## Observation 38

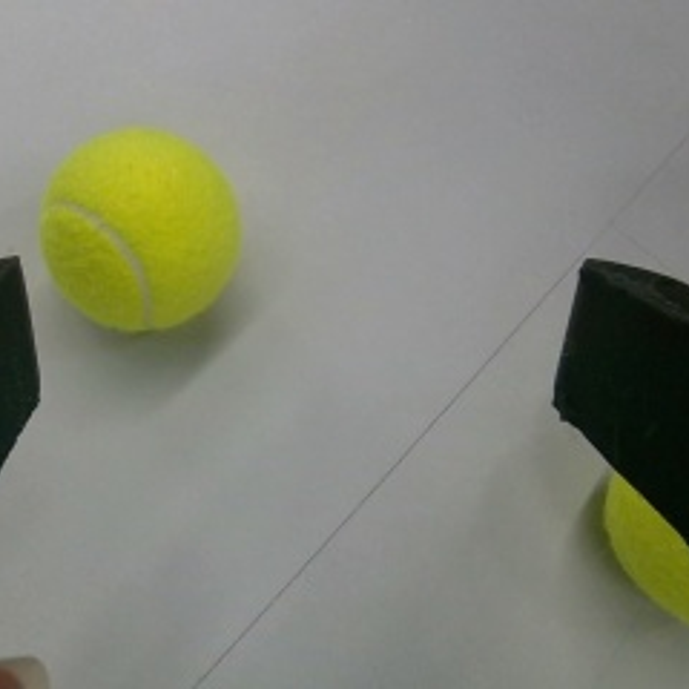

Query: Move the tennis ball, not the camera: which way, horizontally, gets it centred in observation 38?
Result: right
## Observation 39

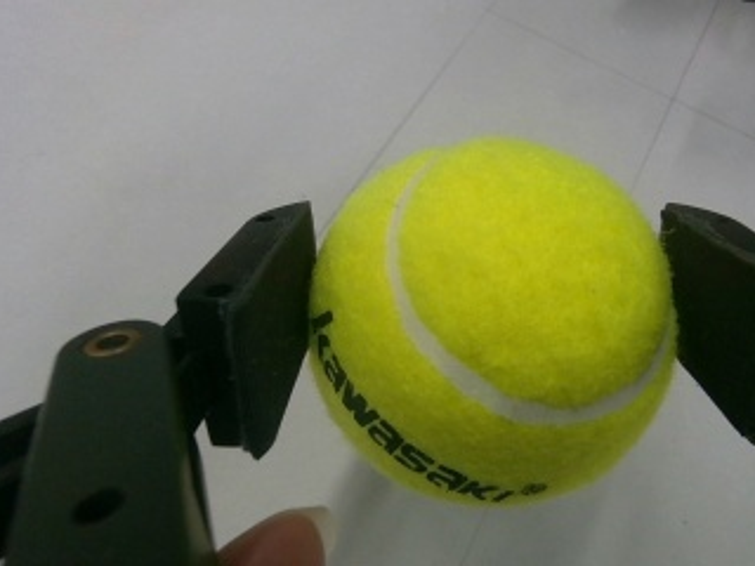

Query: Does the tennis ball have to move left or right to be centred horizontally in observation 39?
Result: left
